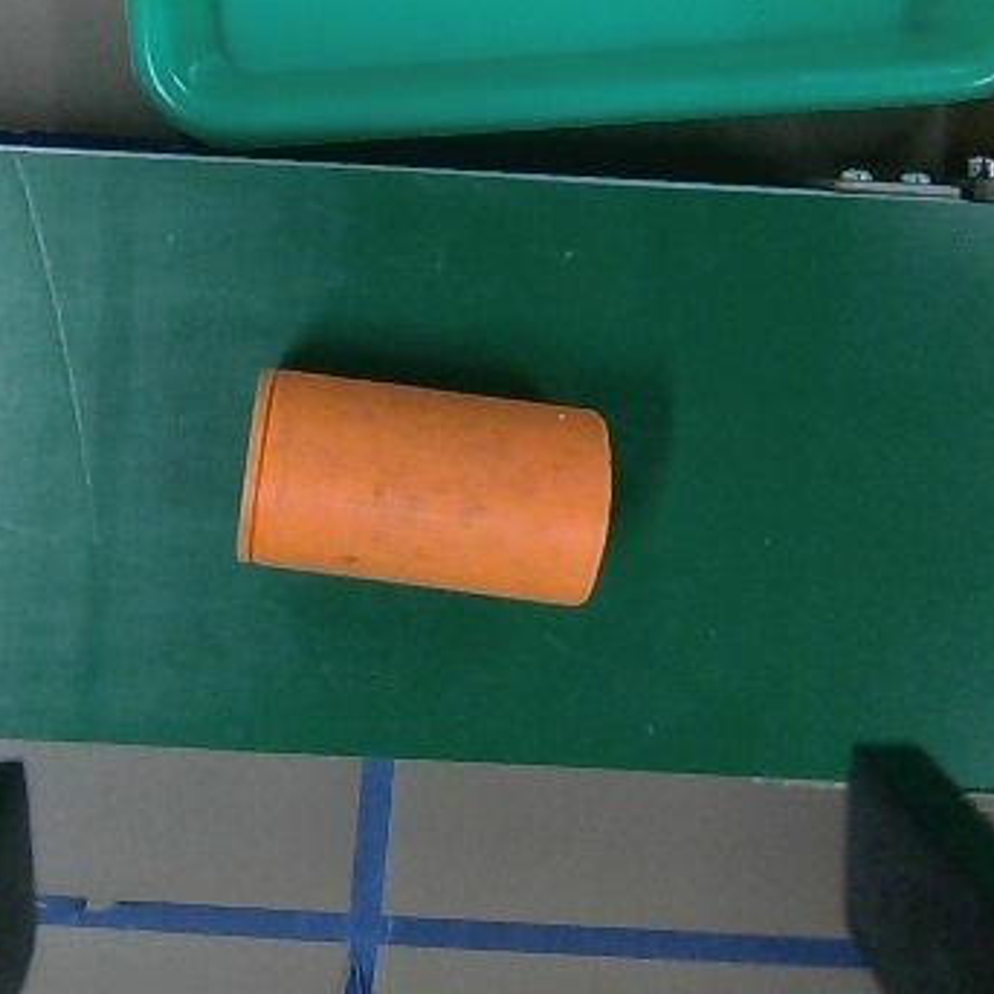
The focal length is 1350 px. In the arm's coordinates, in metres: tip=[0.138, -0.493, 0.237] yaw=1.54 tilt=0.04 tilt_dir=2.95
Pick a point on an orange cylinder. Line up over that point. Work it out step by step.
Orange cylinder: at (398, 485)
Spot straight below the gripper: (380, 508)
Gap right in the picture ≈ 0.004 m
Gap up in the picture ≈ 0.005 m
Picture right, in the arm's axes = (cos(yaw), sin(yaw)) = (cos(1.54), sin(1.54)) = (0.031, 1.000)
Picture up, in the arm's axes = (-sin(yaw), cos(yaw)) = (-1.000, 0.031)
Move = gap right * picture right + gap up * picture up = 0.004 * (0.031, 1.000) + 0.005 * (-1.000, 0.031) = (-0.005, 0.004) m
Goal = tip + move = (0.138, -0.493) + (-0.005, 0.004) = (0.133, -0.489) m
Length of the move = sqrt((-0.005)^2 + 0.004^2) = 0.006 m
Lined up before the move (within 0.02 m)? 0.006 < 0.02, so yes
